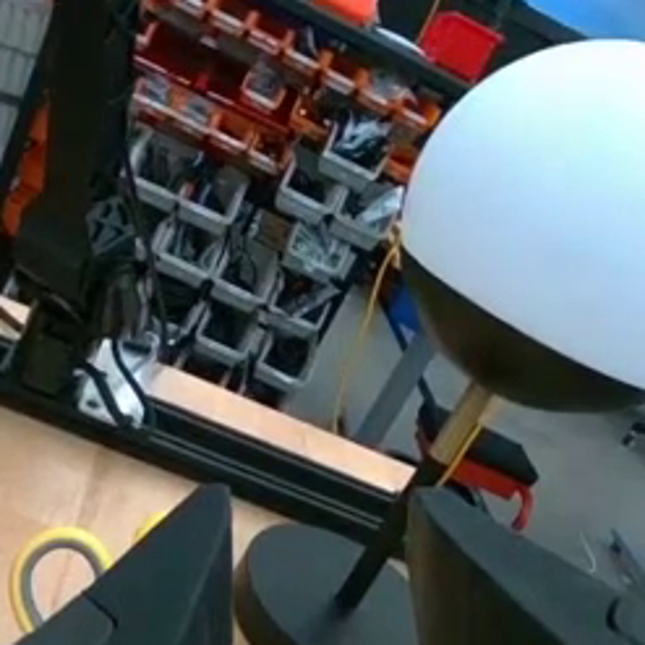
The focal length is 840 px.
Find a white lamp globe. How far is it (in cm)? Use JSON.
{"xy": [599, 204], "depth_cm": 39.7}
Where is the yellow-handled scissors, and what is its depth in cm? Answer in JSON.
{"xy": [63, 539], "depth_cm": 53.1}
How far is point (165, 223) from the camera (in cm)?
219.9
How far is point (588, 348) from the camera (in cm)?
40.4
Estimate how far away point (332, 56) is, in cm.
209.9
